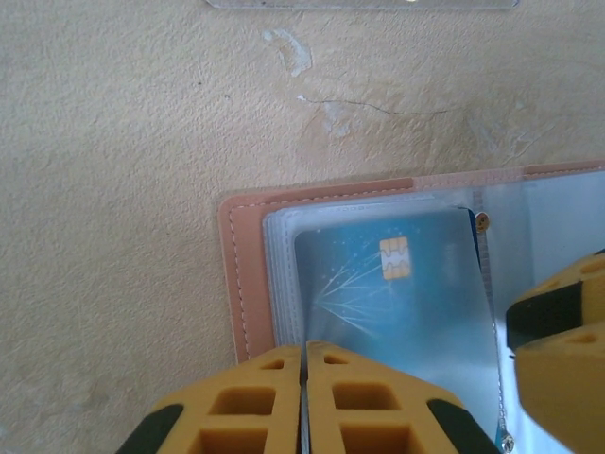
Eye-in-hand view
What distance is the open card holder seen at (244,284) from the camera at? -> Along the camera's viewing axis, the open card holder seen at (244,284) is 99 mm out.
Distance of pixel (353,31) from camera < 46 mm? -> Nope.
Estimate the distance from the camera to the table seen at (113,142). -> From where the picture was taken, the table seen at (113,142) is about 90 mm away.
